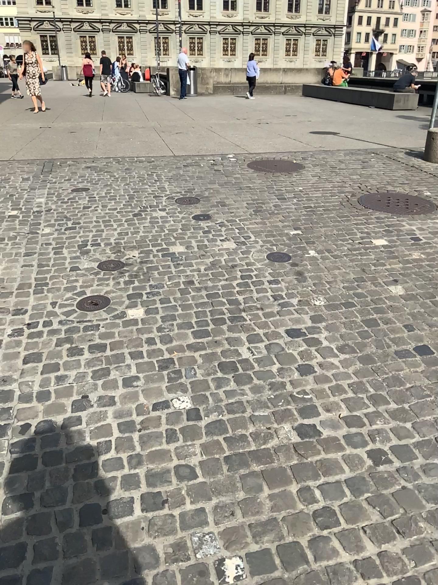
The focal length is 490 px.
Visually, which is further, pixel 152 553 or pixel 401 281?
pixel 401 281

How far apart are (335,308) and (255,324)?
1.72ft

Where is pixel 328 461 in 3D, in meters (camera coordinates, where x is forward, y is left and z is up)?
(1.89, -0.43, -0.68)

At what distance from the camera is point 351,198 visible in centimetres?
483

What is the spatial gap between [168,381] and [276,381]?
1.68 ft

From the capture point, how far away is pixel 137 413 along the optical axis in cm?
212

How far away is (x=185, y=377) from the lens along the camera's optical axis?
2350mm

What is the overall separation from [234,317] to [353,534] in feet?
4.64

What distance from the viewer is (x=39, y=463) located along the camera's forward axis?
1870mm

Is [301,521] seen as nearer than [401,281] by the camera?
Yes

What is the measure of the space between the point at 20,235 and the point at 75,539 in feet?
9.20

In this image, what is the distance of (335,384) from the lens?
2301 mm

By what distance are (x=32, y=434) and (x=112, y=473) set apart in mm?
417

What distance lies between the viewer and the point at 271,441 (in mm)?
1989

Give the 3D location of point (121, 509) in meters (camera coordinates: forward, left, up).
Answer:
(1.70, 0.34, -0.78)

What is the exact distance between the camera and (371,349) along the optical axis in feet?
8.34

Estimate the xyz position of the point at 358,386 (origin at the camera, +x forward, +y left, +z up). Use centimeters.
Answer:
(228, -66, -47)

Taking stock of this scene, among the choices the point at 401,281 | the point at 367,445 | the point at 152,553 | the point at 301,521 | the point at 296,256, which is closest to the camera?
the point at 152,553

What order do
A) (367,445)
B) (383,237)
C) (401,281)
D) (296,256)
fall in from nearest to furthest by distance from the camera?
1. (367,445)
2. (401,281)
3. (296,256)
4. (383,237)

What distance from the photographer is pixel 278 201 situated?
4727 millimetres

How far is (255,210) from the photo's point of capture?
449 cm

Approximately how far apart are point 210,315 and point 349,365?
2.78ft
